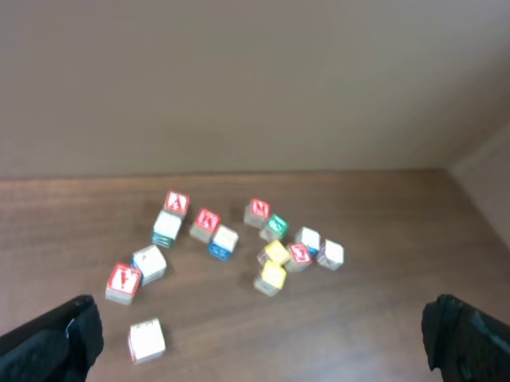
With 12 o'clock as straight ahead, which is closer to the direction of the small pale wooden cube at x=145, y=339 for a viewer at the camera looking where it looks: 9 o'clock or 3 o'clock? 9 o'clock.
If each half of the frame held a separate inventory, which half's inventory, right or left, would be missing the red-lettered block at x=125, y=276? Right.
Would the red-lettered block at x=125, y=276 be cut away before the middle if you cropped the photo bit by bit from its left side? Yes.
